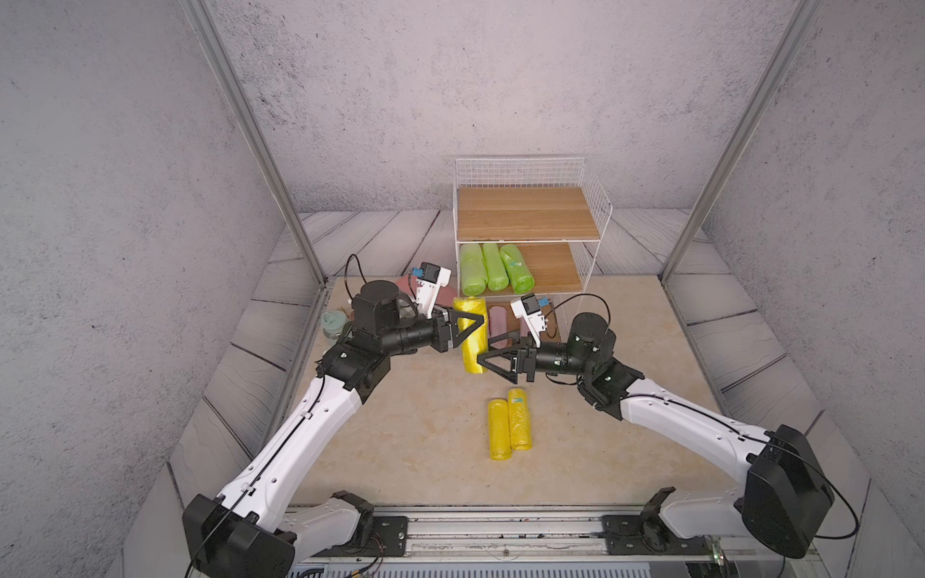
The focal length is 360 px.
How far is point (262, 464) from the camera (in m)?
0.422
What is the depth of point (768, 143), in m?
0.837
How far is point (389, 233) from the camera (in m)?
1.144
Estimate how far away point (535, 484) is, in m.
0.817
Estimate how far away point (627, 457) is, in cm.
85.3
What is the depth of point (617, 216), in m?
1.100
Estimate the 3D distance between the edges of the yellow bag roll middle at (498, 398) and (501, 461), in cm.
14.1
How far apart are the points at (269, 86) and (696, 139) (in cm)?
104.1
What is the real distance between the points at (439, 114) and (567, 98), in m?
0.307
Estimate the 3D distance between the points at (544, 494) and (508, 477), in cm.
8.6
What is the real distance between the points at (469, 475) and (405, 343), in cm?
41.7
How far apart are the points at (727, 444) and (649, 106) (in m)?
0.774
